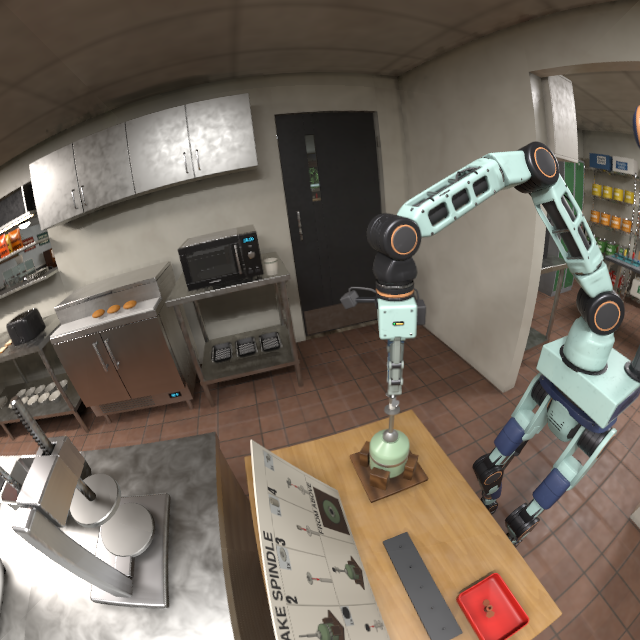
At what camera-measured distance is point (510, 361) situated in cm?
173.9

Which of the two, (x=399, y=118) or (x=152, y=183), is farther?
(x=399, y=118)

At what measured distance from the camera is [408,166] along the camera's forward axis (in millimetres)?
2370

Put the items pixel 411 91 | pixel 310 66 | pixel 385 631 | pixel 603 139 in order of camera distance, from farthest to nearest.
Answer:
pixel 603 139 → pixel 411 91 → pixel 310 66 → pixel 385 631

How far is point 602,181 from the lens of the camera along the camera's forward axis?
2.693 m

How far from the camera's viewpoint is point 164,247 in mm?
2148

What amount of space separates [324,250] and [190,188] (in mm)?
1254

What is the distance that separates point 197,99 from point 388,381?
240.7cm

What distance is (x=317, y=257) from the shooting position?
258.9 centimetres

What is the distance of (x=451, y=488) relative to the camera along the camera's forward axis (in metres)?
0.619

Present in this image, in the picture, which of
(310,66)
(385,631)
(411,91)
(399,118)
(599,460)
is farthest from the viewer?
(399,118)

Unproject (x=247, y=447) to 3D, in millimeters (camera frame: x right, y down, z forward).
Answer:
(-459, 807, 1739)

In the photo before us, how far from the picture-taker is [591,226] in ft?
10.309

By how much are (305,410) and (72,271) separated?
230.4 centimetres

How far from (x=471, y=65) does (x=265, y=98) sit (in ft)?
5.012

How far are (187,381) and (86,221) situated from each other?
158.7cm

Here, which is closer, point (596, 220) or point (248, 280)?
point (248, 280)

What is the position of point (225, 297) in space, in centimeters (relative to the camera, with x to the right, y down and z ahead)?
(-80.9, -19.3, 247.1)

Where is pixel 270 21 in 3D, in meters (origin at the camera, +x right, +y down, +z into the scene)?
(-0.256, -1.542, 0.979)

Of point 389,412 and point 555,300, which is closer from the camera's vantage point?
point 389,412

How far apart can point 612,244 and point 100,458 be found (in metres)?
5.324

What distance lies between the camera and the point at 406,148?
2302 millimetres

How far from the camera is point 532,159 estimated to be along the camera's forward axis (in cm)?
39.1
